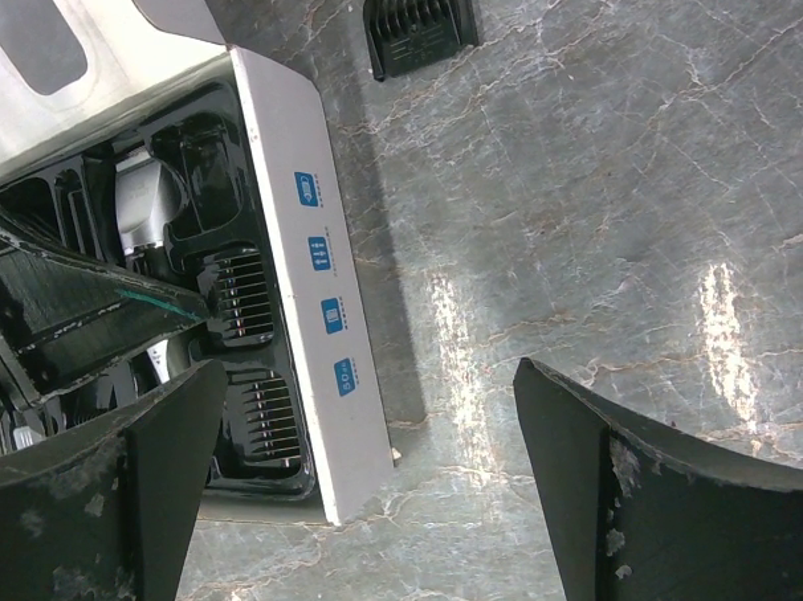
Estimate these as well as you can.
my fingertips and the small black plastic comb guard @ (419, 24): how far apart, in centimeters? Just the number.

16.4

